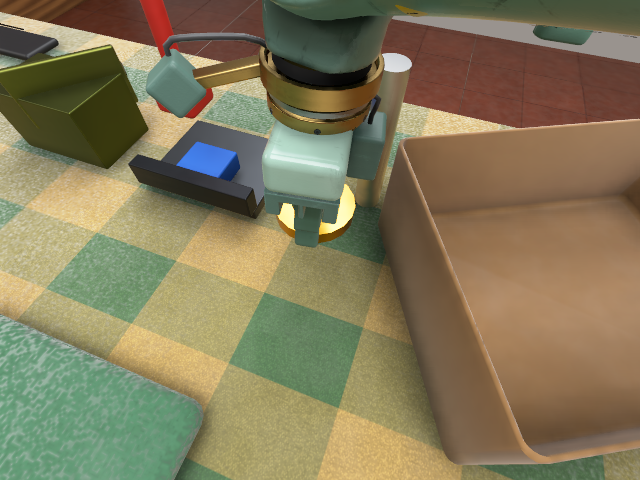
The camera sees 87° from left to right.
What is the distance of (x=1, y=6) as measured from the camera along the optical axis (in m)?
2.076

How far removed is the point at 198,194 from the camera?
0.401 meters

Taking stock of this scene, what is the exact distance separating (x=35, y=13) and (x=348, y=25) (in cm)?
319.1

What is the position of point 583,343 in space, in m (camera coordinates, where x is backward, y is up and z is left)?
(-0.336, -0.104, -0.264)

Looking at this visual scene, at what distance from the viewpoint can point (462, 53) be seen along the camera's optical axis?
2.186m

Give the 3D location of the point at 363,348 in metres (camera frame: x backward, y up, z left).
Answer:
(-0.334, -0.108, -0.043)

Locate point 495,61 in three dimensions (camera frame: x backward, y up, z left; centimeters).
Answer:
(-213.6, 113.9, -112.0)

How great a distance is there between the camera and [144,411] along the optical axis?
268 millimetres

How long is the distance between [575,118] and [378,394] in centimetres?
216.6

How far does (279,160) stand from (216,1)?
121.28 inches

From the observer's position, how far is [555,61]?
2.147 metres

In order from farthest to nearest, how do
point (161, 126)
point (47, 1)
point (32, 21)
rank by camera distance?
point (47, 1) > point (32, 21) > point (161, 126)

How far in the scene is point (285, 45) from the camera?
166mm

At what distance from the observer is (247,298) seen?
1.187ft

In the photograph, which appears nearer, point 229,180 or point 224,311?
point 224,311

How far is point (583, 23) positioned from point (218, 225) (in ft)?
1.272

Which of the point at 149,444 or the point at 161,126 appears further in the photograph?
the point at 161,126

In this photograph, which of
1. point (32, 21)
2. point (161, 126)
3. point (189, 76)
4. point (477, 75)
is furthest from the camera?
point (477, 75)

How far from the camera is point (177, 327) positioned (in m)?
0.343

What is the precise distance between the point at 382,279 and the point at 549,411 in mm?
190

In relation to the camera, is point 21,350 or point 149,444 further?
point 21,350

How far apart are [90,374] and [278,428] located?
166mm

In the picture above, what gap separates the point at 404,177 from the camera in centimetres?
30.5
